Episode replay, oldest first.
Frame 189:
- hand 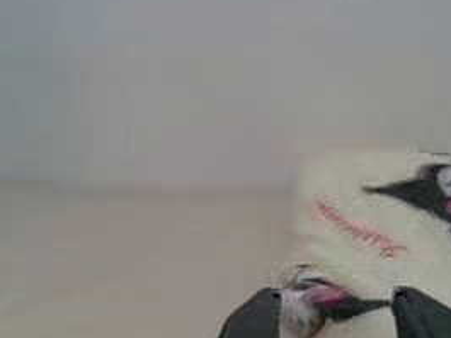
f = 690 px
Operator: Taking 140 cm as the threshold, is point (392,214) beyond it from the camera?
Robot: nope
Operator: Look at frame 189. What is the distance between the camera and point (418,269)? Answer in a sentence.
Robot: Point (418,269) has a depth from the camera of 85 cm.
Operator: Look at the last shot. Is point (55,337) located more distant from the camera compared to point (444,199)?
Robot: nope
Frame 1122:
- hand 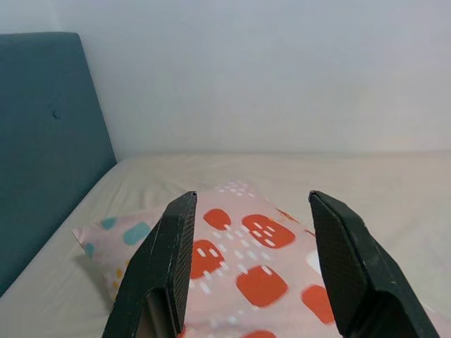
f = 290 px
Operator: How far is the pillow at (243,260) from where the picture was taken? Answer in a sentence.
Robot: The pillow at (243,260) lies at roughly 38 cm from the camera.
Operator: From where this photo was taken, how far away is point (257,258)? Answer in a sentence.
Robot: In camera coordinates, point (257,258) has a depth of 38 cm.
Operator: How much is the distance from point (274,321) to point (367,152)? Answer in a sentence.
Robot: Point (274,321) and point (367,152) are 80 cm apart.
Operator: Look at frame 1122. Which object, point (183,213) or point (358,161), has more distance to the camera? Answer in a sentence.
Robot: Of point (183,213) and point (358,161), the more distant from the viewpoint is point (358,161).
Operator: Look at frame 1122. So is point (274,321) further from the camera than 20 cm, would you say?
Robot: yep
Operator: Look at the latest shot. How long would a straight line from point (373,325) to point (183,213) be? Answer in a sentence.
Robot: The vector from point (373,325) to point (183,213) has a length of 6 cm.
